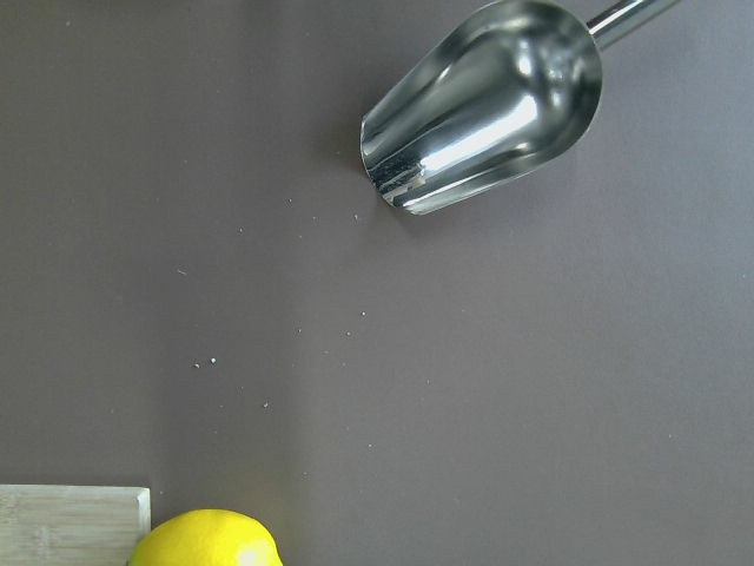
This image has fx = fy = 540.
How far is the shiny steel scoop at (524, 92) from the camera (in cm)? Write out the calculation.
Physical size ≈ 9.6 cm
Edges: (463, 23), (571, 146)
Apparent size = √((571 - 463)² + (146 - 23)²) = 164 px
Distance = focal length × physical size / apparent size = 540 × 9.6 / 164 = 31.6 cm
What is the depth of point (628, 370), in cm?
35.9
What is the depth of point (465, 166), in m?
0.328
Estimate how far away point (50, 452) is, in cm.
35.6
